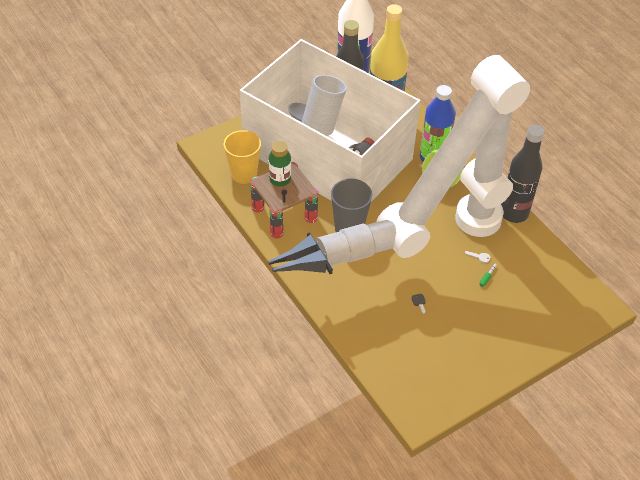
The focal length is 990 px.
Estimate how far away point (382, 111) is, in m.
2.051
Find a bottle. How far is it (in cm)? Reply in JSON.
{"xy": [437, 121], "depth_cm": 198.2}
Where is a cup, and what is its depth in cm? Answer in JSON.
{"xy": [242, 155], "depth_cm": 205.2}
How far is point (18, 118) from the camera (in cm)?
330.0
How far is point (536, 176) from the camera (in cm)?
189.0
